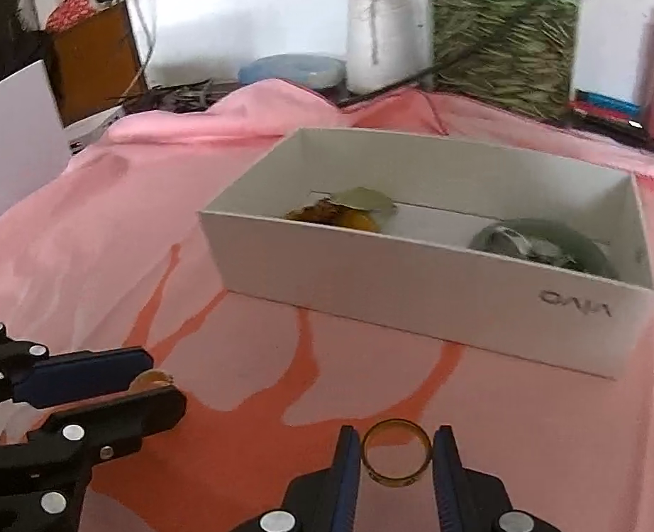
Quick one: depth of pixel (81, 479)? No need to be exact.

4 inches

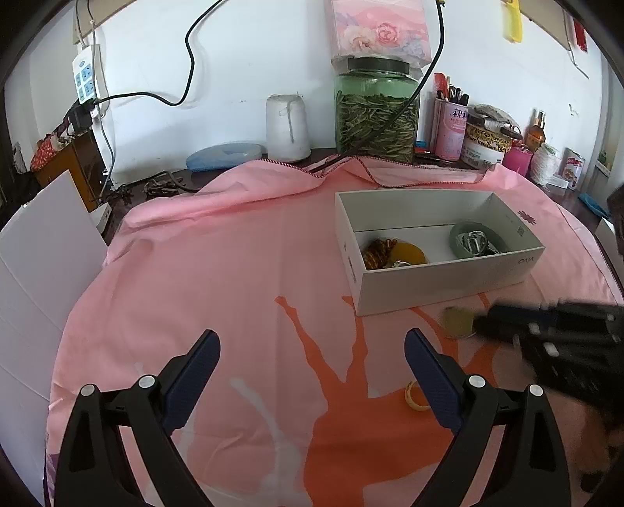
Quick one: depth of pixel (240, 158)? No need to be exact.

15 inches

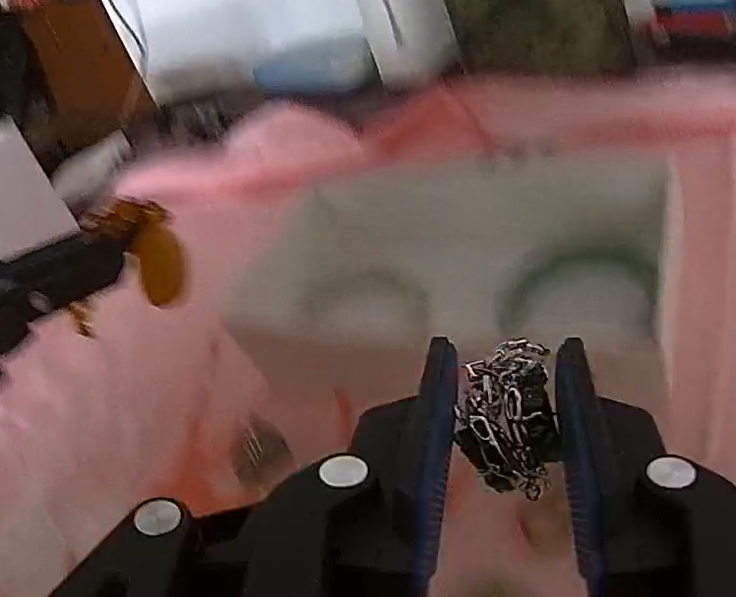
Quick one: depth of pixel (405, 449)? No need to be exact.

4 inches

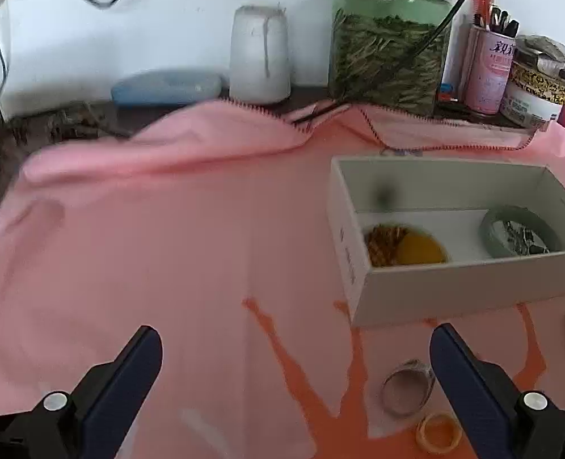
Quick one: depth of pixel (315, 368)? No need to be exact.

6 inches

